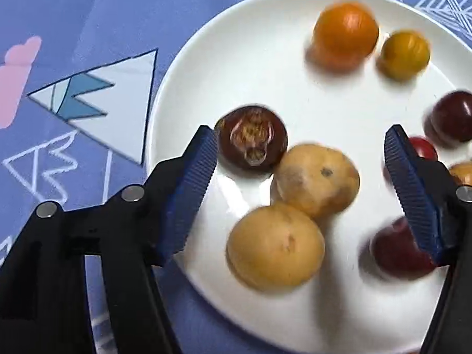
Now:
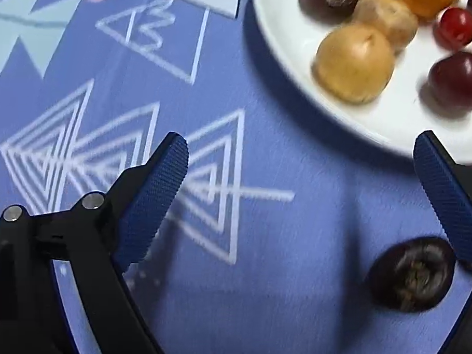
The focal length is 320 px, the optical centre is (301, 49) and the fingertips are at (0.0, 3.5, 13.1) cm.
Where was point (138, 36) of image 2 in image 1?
[43, 184]
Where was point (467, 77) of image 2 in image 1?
[413, 256]
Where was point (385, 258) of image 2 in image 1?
out of view
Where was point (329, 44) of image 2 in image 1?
[239, 241]
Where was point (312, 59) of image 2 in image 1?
[225, 241]
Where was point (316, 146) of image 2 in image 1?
[237, 339]
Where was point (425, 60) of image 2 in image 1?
[370, 209]
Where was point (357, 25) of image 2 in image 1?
[277, 207]
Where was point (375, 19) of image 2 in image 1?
[300, 197]
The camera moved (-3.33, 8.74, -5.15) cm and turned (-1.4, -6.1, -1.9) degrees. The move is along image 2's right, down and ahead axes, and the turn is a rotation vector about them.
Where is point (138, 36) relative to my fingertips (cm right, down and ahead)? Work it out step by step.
Same point in image 1: (43, 184)
Lens distortion: too large to triangulate
Depth ≈ 21.0 cm
Right of the camera ≈ -11.8 cm
Down from the camera ≈ -1.0 cm
Offset = (right, down, depth) - fingertips = (-11.8, -1.0, 21.0) - (0.0, 3.5, 13.1) = (-11.8, -4.5, 7.9) cm
Between the fingers? no
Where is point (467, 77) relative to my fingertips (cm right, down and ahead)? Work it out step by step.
Same point in image 1: (413, 256)
Lens distortion: too large to triangulate
Depth ≈ 17.5 cm
Right of the camera ≈ 10.1 cm
Down from the camera ≈ 1.7 cm
Offset = (right, down, depth) - fingertips = (10.1, 1.7, 17.5) - (0.0, 3.5, 13.1) = (10.1, -1.8, 4.4) cm
Between the fingers? no
